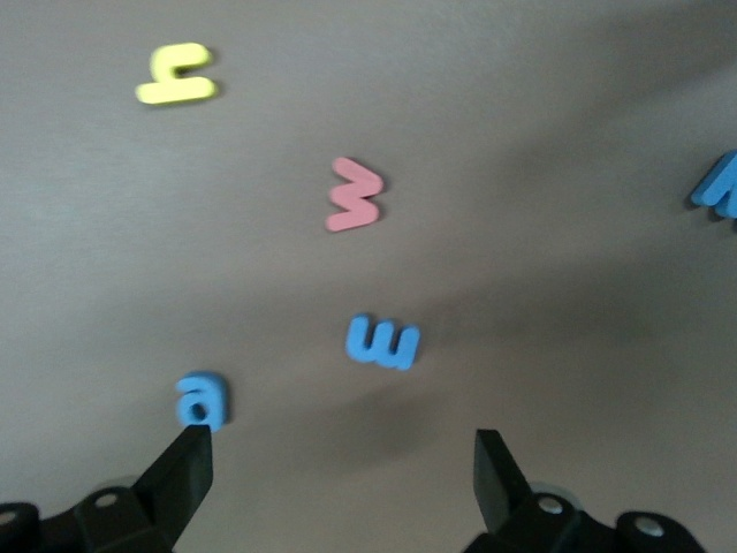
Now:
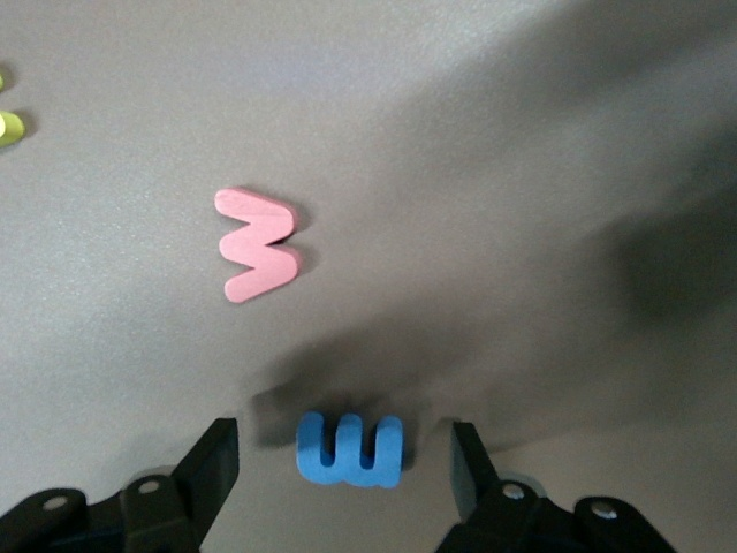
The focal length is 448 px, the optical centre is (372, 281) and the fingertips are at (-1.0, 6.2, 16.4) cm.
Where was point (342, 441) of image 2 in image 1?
[380, 334]
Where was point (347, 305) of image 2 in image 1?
[401, 246]
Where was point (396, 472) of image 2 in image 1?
[410, 360]
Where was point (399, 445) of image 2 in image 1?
[416, 342]
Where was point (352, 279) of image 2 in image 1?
[408, 229]
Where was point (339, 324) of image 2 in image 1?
[393, 257]
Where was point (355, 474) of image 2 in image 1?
[382, 357]
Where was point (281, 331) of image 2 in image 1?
[355, 255]
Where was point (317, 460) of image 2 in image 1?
[360, 344]
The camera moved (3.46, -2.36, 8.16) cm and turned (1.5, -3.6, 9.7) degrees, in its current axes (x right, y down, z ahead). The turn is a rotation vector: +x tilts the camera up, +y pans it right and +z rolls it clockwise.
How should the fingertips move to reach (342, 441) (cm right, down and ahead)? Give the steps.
In image 1: (380, 334)
Lens distortion: small
Corrected for the turn = (380, 334) rotated by (-1.5, 3.6, -9.7) degrees = (418, 342)
Parallax in y = 342 - 441 = -99 px
Pixels from centre = 342 - 281 = 61 px
Depth = (focal length * move down - pixels from centre * move ahead) / parallax = (448 * (-2.36) - 61 * 8.16) / (-99) = (-1057.28 - 497.76) / (-99) = -1555.04 / (-99) = 15.7 cm
Right of the camera = (x - centre x) * depth / focal length = (342 - 372) * 15.7 / 448 = -1.1 cm
Down from the camera = (y - centre y) * depth / focal length = (441 - 281) * 15.7 / 448 = 5.6 cm
Offset = (right, down, depth) - fingertips = (-1.1, 5.6, 15.7) - (-1.0, 6.2, 16.4) = (-0.1, -0.6, -0.7) cm
Between the fingers? yes
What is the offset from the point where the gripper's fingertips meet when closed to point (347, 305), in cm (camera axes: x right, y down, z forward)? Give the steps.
In image 1: (401, 246)
Lens distortion: small
Corrected for the turn = (401, 246) rotated by (-1.5, 3.6, -9.7) degrees = (424, 251)
Parallax in x = 424 - 347 = 77 px
Pixels from centre = 424 - 372 = 52 px
Depth = (focal length * move right - pixels from centre * move ahead) / parallax = (448 * 3.46 - 52 * 8.16) / 77 = (1550.08 - 424.32) / 77 = 1125.76 / 77 = 14.6 cm
Right of the camera = (x - centre x) * depth / focal length = (347 - 372) * 14.6 / 448 = -0.8 cm
Down from the camera = (y - centre y) * depth / focal length = (305 - 281) * 14.6 / 448 = 0.8 cm
Offset = (right, down, depth) - fingertips = (-0.8, 0.8, 14.6) - (-1.0, 6.2, 16.4) = (0.2, -5.4, -1.8) cm
Between the fingers? no
